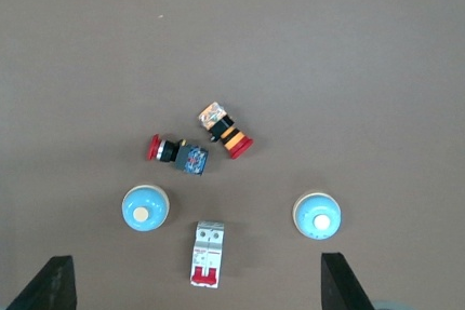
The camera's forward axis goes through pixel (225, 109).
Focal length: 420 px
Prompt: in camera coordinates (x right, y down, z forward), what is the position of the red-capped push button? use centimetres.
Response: [-6.6, 5.9, 56.0]

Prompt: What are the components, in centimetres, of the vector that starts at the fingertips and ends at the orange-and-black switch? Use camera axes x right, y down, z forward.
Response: [0.8, -3.4, 39.2]

